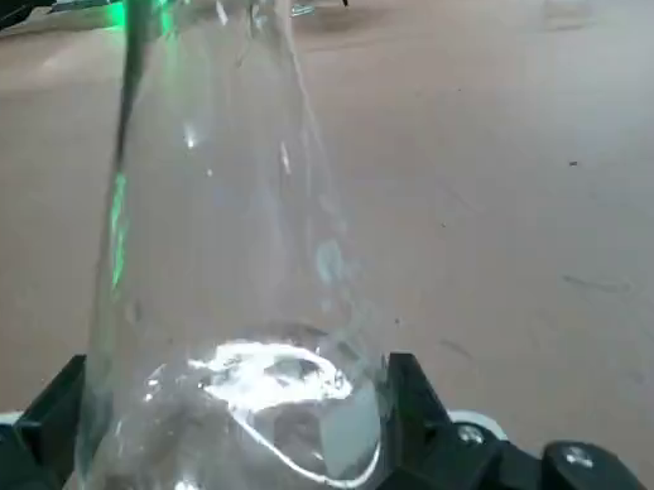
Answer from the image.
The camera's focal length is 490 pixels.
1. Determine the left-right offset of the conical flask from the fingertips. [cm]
0.4 cm to the left
